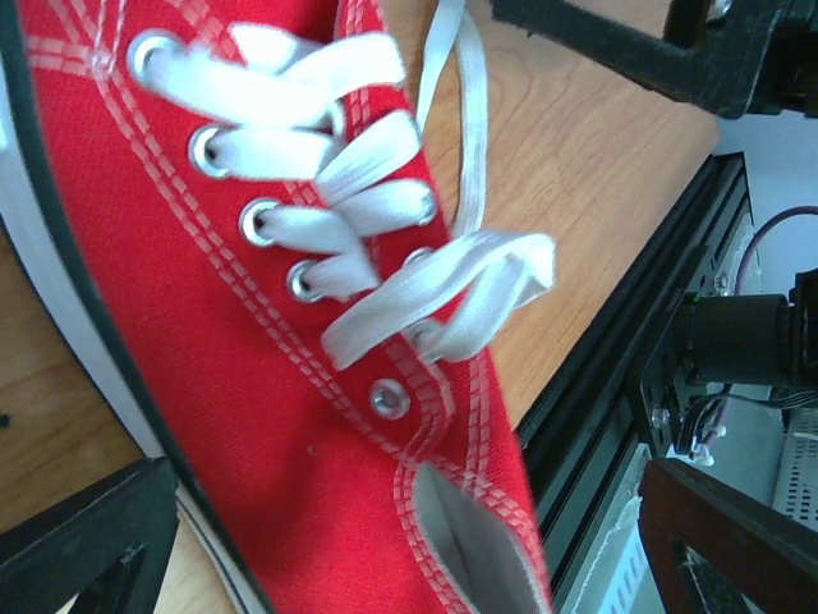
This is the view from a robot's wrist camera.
the shoe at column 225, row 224 position wrt fingertips: 1.4 inches to the left, 1.8 inches up, 0.9 inches forward
